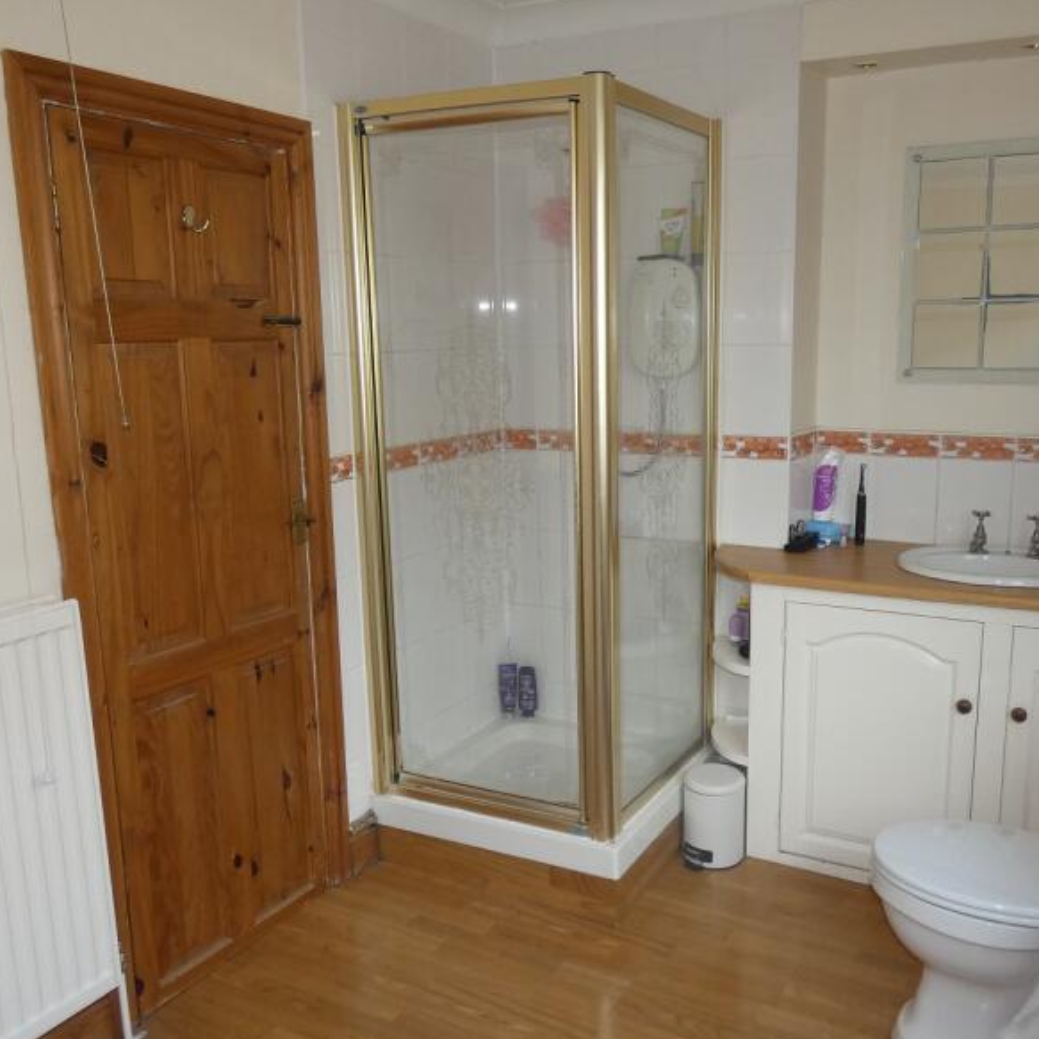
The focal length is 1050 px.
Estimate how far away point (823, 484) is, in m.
3.185
